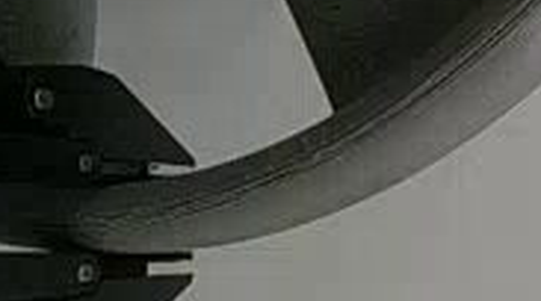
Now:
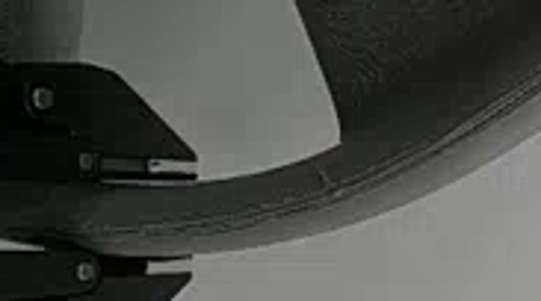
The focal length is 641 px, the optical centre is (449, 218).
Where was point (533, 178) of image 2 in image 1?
[439, 197]
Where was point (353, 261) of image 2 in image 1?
[319, 257]
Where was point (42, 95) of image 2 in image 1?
on the gripper
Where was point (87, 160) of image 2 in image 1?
on the gripper
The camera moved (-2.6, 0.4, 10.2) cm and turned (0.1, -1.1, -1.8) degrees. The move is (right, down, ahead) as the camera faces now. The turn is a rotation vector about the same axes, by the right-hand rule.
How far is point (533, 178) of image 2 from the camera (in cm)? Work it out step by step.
In image 1: (439, 197)
Lens distortion: small
With the camera's turn undone = (439, 197) rotated by (-0.1, 1.1, 1.8) degrees = (452, 198)
Parallax in x = 452 - 533 = -81 px
Pixels from centre = 452 - 449 = 3 px
Depth = (focal length * move right - pixels from centre * move ahead) / parallax = (641 * (-2.6) - 3 * 10.2) / (-81) = (-1666.6 - 30.6) / (-81) = -1697.2 / (-81) = 21.0 cm
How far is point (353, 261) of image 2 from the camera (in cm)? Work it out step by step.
In image 1: (319, 257)
Lens distortion: small
With the camera's turn undone = (319, 257) rotated by (-0.1, 1.1, 1.8) degrees = (331, 254)
Parallax in x = 331 - 353 = -22 px
Pixels from centre = 331 - 449 = -118 px
Depth = (focal length * move right - pixels from centre * move ahead) / parallax = (641 * (-2.6) - (-118) * 10.2) / (-22) = (-1666.6 - (-1203.6)) / (-22) = -463 / (-22) = 21.0 cm
